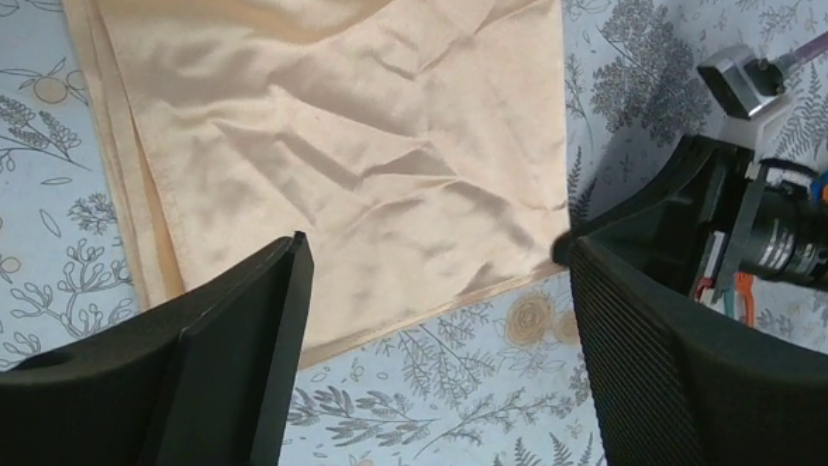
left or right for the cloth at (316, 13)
Left.
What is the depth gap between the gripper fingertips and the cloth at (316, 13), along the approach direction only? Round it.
~0.16 m.
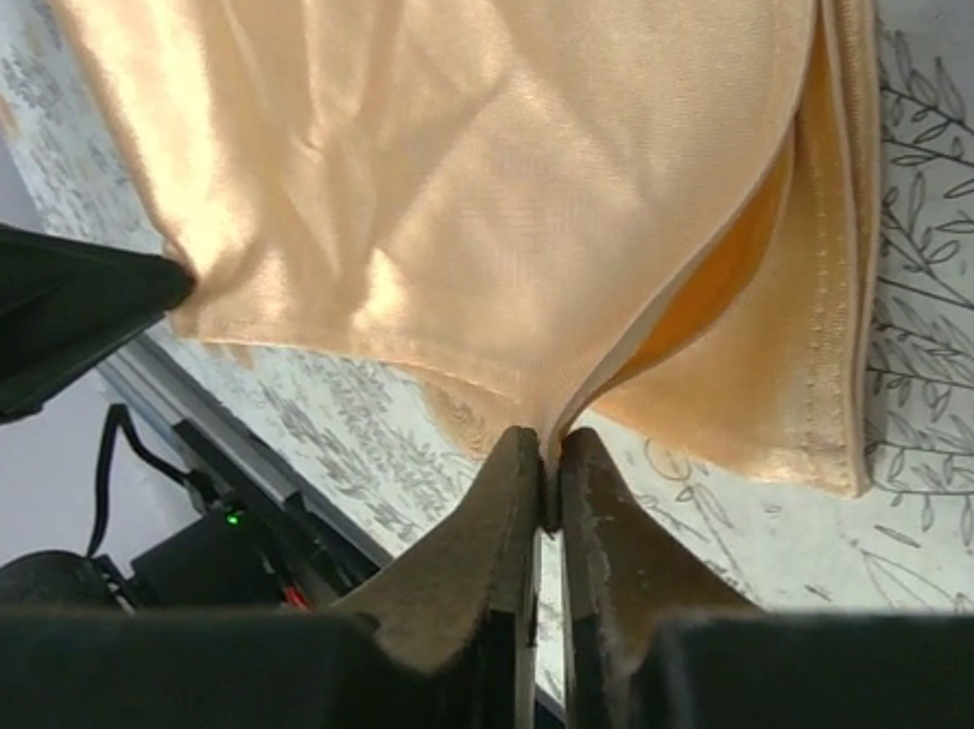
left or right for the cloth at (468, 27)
Left.
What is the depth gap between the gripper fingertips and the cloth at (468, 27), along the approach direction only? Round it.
~0.07 m.
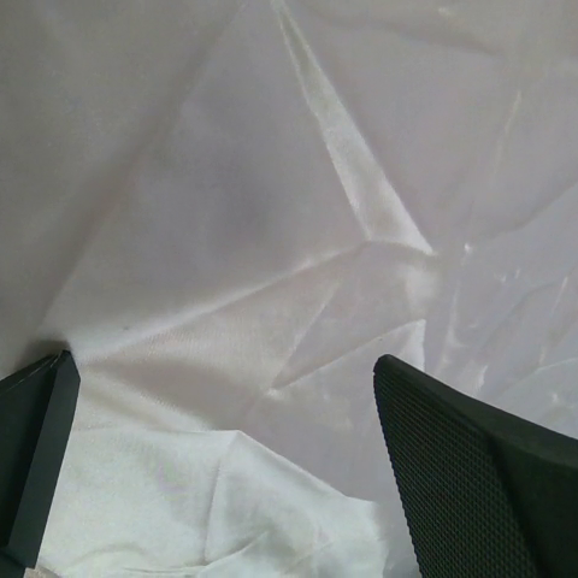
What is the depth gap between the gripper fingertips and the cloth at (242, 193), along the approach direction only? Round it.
~0.04 m.
